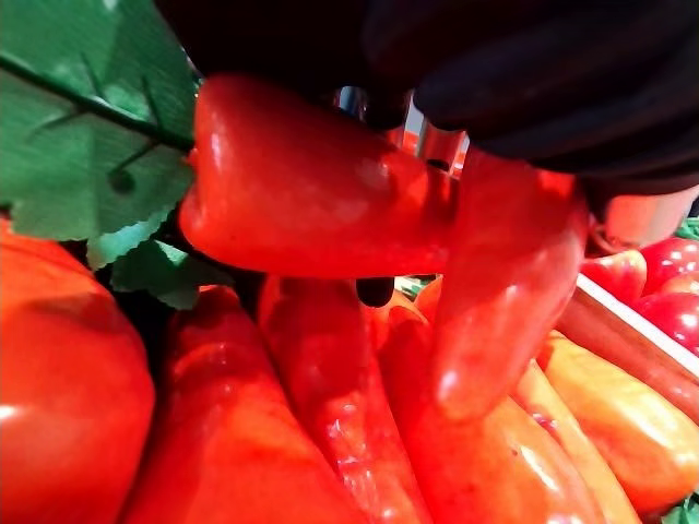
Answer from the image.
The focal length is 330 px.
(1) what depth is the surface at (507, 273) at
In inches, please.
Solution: 3.0
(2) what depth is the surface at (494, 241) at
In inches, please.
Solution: 3.0
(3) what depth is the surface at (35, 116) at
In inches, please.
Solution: 2.6
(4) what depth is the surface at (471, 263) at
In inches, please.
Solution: 3.1
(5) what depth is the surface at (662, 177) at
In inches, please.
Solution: 2.5
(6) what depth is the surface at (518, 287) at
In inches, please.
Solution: 2.9
